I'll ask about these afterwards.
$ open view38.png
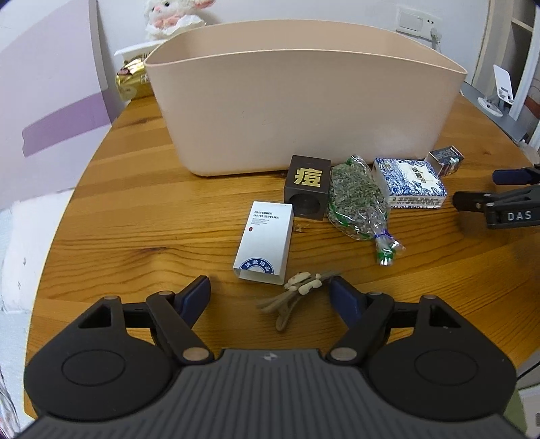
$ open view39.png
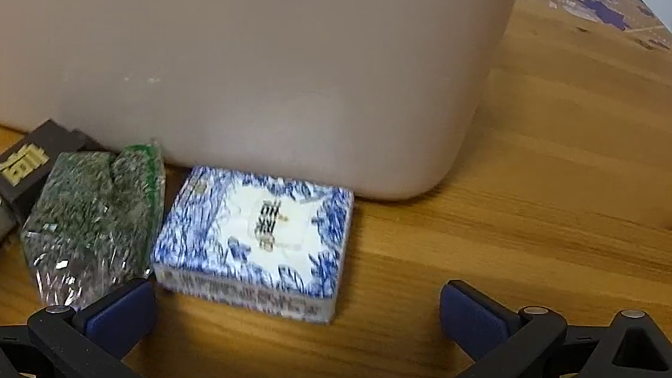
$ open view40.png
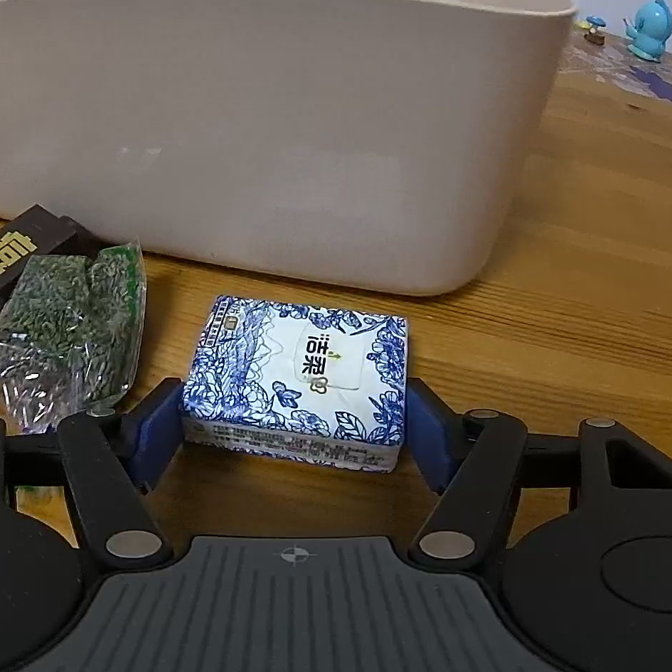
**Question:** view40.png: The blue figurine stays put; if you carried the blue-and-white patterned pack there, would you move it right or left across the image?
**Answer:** right

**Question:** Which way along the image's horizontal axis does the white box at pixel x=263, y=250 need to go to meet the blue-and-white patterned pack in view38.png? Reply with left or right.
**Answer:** right

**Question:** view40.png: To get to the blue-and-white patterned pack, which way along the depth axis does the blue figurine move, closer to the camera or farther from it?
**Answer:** closer

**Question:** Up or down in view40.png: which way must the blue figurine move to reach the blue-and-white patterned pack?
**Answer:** down

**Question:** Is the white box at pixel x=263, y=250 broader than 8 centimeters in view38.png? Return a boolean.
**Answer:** False

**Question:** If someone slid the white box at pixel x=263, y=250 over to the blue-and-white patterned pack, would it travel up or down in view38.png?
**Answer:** up

